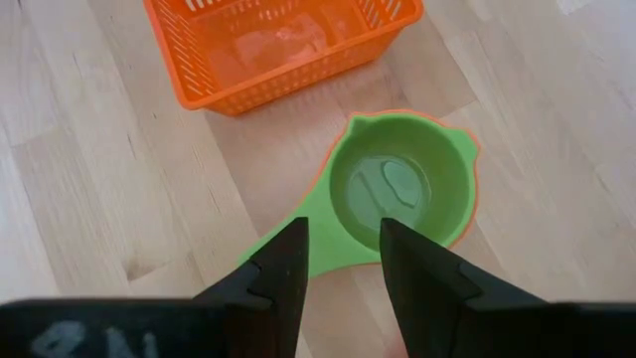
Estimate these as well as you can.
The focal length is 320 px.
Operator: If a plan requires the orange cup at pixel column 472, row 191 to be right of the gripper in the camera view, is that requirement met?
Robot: yes
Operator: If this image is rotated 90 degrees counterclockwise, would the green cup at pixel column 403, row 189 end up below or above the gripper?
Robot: above
